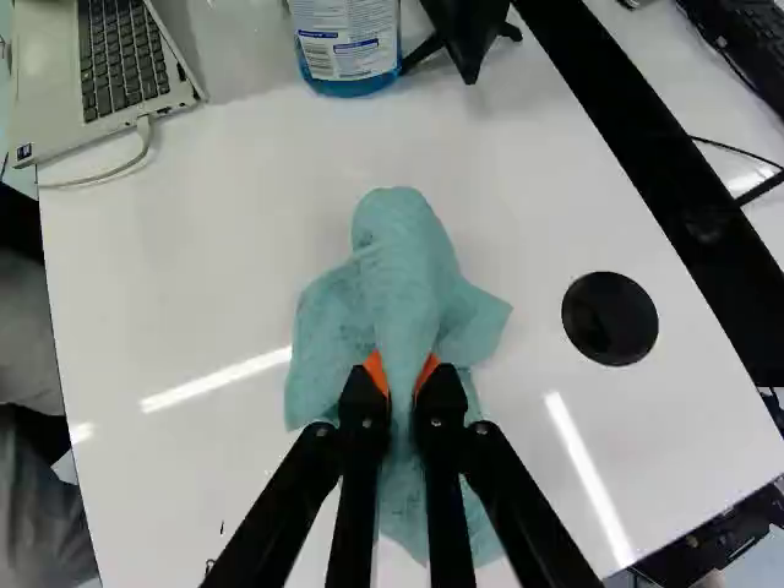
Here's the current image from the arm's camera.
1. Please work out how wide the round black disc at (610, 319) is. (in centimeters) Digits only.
9.0
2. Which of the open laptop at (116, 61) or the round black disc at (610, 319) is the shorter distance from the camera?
round black disc
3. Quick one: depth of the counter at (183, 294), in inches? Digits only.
10.9
